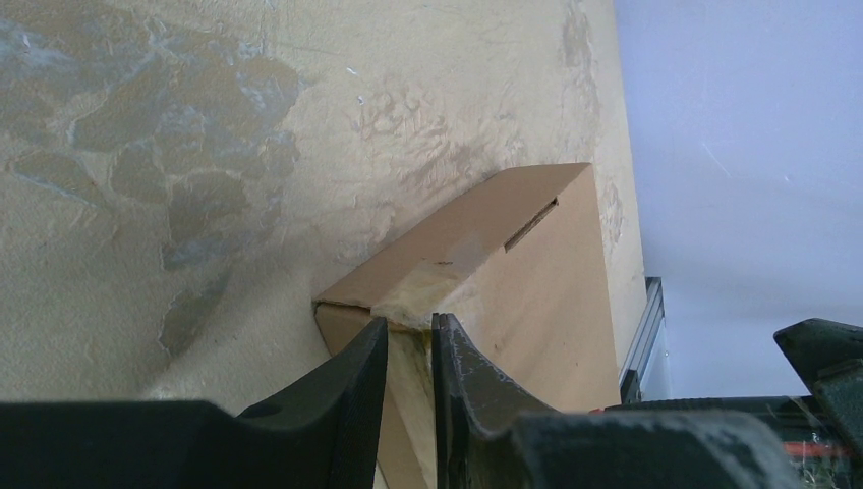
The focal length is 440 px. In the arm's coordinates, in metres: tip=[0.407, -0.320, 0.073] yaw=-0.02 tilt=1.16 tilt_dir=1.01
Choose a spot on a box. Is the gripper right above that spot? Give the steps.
Box: pixel (499, 262)
Going straight down, the gripper lands at: (337, 312)
Error right in the picture ≈ 0.050 m
Error up in the picture ≈ 0.021 m
Picture right, in the arm's axes = (cos(yaw), sin(yaw)) = (cos(-0.02), sin(-0.02)) = (1.000, -0.020)
Picture up, in the arm's axes = (-sin(yaw), cos(yaw)) = (0.020, 1.000)
Move = error right * picture right + error up * picture up = 0.050 * (1.000, -0.020) + 0.021 * (0.020, 1.000) = (0.050, 0.020) m
New position = tip + move = (0.407, -0.320) + (0.050, 0.020) = (0.457, -0.300) m
Length of the move = sqrt(0.050^2 + 0.020^2) = 0.054 m
Lined up (within 0.02 m)? 0.054 >= 0.02, so no
